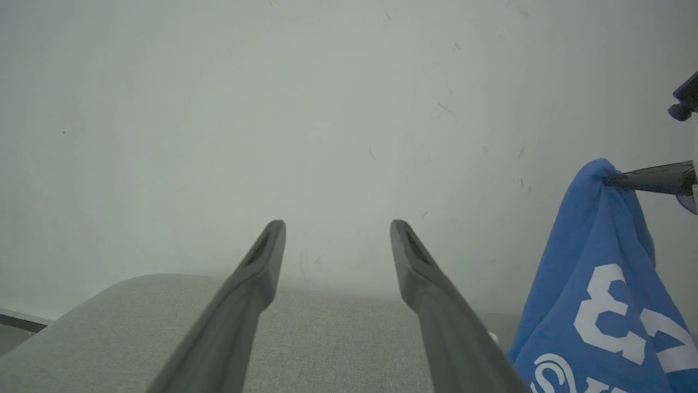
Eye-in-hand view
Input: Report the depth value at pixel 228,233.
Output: 55.4 cm
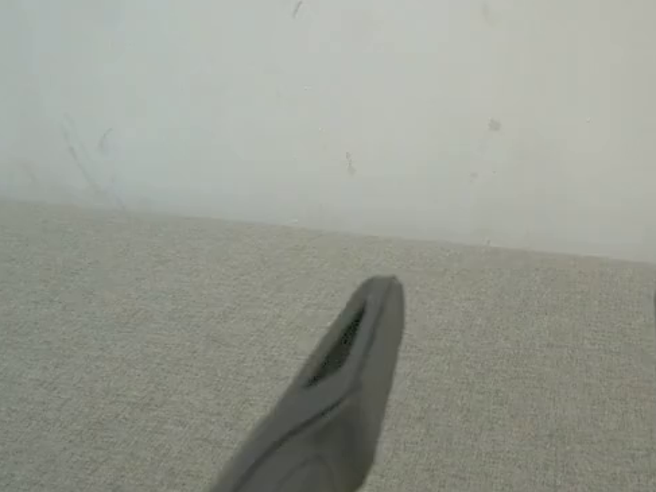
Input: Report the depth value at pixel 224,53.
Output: 56.7 cm
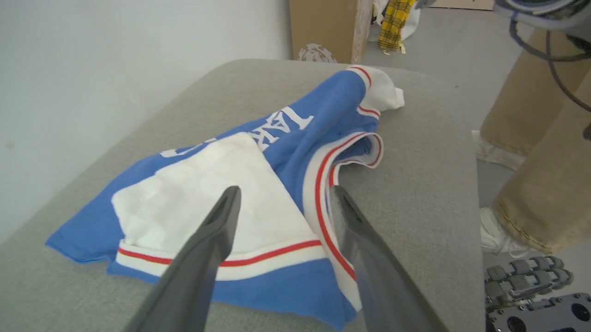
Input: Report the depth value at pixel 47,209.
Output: 26.4 cm
